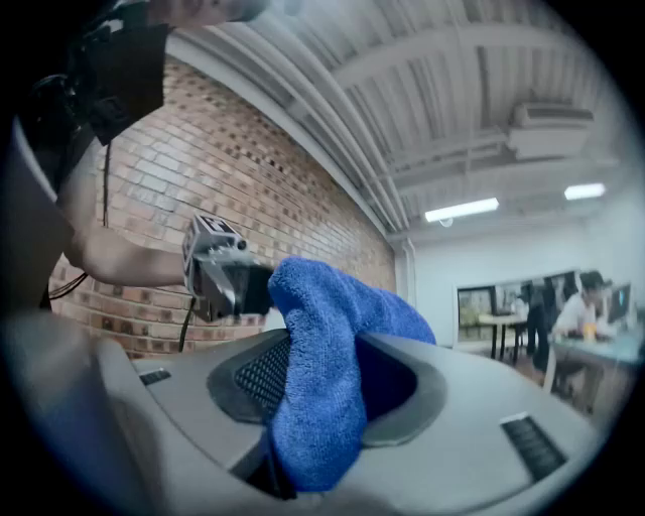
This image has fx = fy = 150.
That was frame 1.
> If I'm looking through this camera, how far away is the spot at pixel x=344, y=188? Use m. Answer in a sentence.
The camera depth at the spot at pixel x=344, y=188 is 1.80 meters.
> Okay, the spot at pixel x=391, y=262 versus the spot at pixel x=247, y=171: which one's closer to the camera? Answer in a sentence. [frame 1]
Of the spot at pixel x=391, y=262 and the spot at pixel x=247, y=171, the shallower in depth is the spot at pixel x=247, y=171.
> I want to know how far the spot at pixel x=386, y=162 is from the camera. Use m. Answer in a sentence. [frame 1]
The range from the camera to the spot at pixel x=386, y=162 is 1.81 meters.
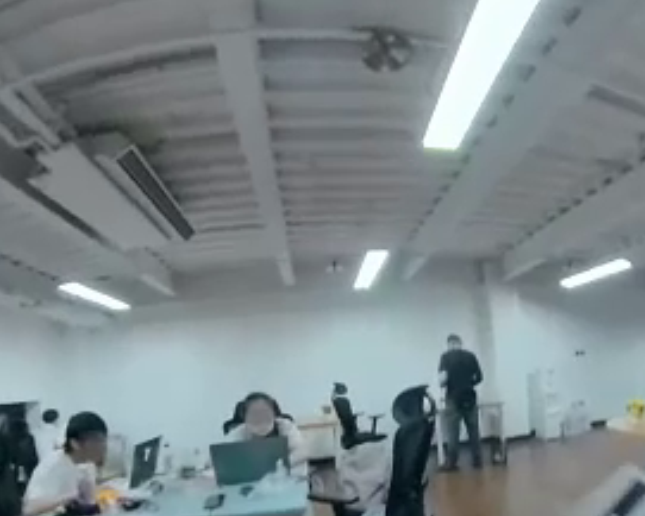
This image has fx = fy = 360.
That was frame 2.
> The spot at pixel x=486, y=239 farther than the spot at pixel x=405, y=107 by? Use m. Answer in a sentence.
The extra depth of the spot at pixel x=486, y=239 over the spot at pixel x=405, y=107 is 2.09 meters.
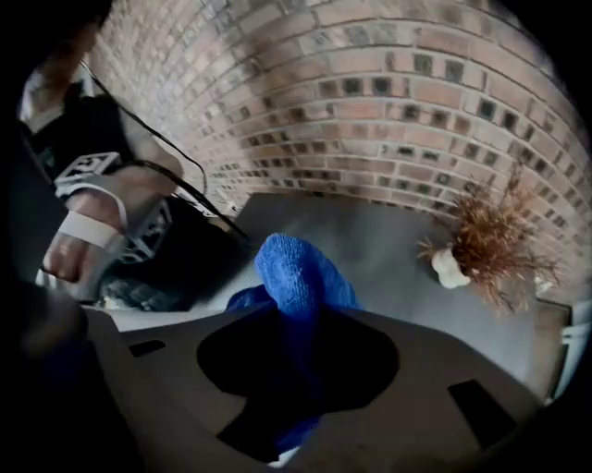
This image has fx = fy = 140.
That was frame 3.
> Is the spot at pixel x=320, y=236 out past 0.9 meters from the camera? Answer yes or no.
no
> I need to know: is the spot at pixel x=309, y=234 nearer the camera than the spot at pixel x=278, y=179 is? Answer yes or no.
yes
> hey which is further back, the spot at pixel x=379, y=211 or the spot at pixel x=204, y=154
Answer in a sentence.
From the camera's viewpoint, the farther of the spot at pixel x=379, y=211 and the spot at pixel x=204, y=154 is the spot at pixel x=204, y=154.
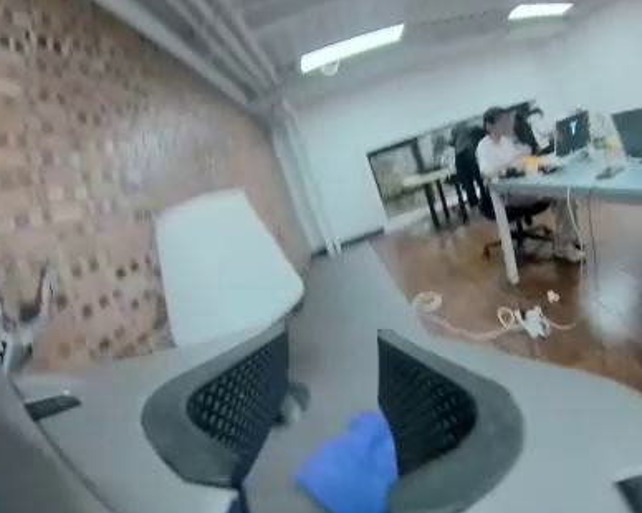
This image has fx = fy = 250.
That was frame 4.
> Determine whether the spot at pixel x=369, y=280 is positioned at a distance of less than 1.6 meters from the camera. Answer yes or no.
yes
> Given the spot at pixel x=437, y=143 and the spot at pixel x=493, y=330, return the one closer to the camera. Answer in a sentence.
The spot at pixel x=437, y=143 and the spot at pixel x=493, y=330 differ in depth, and the closer of them is the spot at pixel x=493, y=330.
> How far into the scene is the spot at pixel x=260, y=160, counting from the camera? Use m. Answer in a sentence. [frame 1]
The z-distance from the camera to the spot at pixel x=260, y=160 is 0.85 meters.
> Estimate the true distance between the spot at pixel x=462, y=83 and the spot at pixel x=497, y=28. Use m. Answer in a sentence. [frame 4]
The spot at pixel x=462, y=83 and the spot at pixel x=497, y=28 are 1.07 meters apart.
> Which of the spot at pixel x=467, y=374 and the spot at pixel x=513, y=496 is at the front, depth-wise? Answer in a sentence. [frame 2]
When the spot at pixel x=467, y=374 and the spot at pixel x=513, y=496 are compared by distance to the camera, the closer is the spot at pixel x=513, y=496.
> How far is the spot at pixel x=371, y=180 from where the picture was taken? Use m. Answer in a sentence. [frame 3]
In camera coordinates, the spot at pixel x=371, y=180 has a depth of 0.46 meters.
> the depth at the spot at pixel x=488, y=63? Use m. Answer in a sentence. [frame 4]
The spot at pixel x=488, y=63 is at a depth of 2.99 meters.
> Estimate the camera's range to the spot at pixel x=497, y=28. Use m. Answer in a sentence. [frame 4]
The photo places the spot at pixel x=497, y=28 at a depth of 2.29 meters.
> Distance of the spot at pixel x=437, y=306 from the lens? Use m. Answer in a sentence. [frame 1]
The z-distance from the camera to the spot at pixel x=437, y=306 is 2.83 meters.
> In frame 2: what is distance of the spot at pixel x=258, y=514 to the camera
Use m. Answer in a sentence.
The spot at pixel x=258, y=514 sits 1.06 meters from the camera.
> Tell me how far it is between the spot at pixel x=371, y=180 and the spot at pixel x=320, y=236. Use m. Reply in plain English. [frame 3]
Straight-line distance, the spot at pixel x=371, y=180 to the spot at pixel x=320, y=236: 0.30 meters.
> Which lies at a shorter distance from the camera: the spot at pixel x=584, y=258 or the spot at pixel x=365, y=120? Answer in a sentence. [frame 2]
In the comparison between the spot at pixel x=584, y=258 and the spot at pixel x=365, y=120, the closer to the camera is the spot at pixel x=365, y=120.
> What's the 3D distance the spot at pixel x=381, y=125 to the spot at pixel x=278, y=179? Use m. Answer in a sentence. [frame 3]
The real-world distance between the spot at pixel x=381, y=125 and the spot at pixel x=278, y=179 is approximately 0.51 meters.
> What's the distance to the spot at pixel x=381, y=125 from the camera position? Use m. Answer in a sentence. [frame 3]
The spot at pixel x=381, y=125 has a depth from the camera of 0.28 meters.
